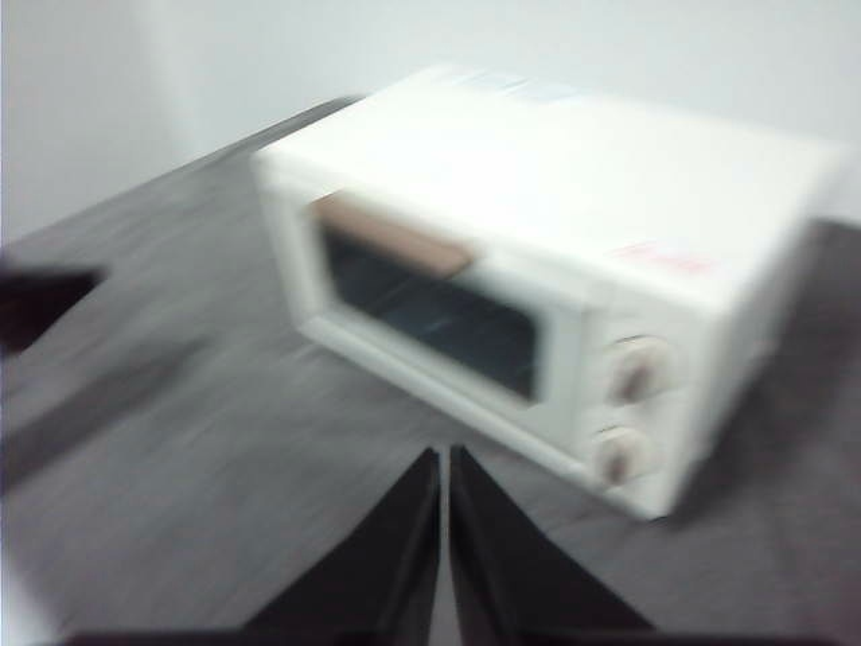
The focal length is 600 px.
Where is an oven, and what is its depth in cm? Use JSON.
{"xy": [538, 269], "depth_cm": 35.3}
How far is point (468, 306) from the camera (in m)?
0.42
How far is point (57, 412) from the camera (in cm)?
55.6
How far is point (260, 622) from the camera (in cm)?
6.9
